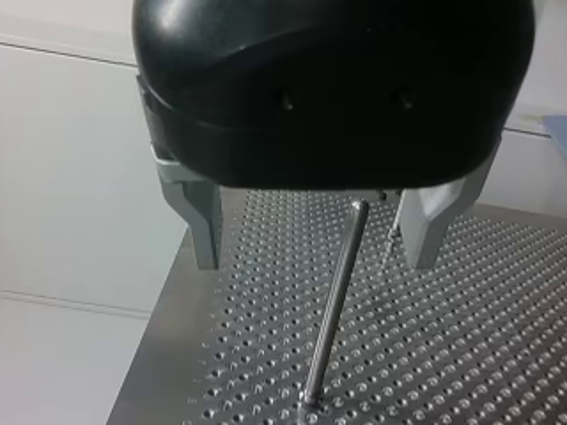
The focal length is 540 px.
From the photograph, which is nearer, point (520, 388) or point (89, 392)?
point (520, 388)

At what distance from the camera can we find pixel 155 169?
130.3 cm

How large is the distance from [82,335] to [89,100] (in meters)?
0.609

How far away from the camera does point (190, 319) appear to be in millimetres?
446

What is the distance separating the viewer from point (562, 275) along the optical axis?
25.80 inches

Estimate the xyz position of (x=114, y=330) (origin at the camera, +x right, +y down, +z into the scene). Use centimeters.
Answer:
(-45.6, 31.8, 143.8)

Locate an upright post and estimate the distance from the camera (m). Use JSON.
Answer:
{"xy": [335, 300], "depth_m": 0.348}

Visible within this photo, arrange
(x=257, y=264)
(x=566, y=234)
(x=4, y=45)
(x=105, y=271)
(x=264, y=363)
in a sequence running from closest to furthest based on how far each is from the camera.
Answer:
(x=264, y=363) < (x=257, y=264) < (x=566, y=234) < (x=4, y=45) < (x=105, y=271)

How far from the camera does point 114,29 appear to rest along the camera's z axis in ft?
4.497

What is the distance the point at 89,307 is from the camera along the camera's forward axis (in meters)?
1.482

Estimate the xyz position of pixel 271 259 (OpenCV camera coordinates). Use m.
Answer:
(-0.012, 0.049, 0.564)

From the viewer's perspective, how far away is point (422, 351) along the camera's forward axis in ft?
1.536

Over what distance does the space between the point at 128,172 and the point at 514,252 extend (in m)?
0.923

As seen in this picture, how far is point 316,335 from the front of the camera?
1.497 ft

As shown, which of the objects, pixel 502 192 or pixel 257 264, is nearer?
pixel 257 264

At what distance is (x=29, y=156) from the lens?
1293 mm

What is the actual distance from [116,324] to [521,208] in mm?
1090

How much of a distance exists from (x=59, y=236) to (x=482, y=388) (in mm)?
1211
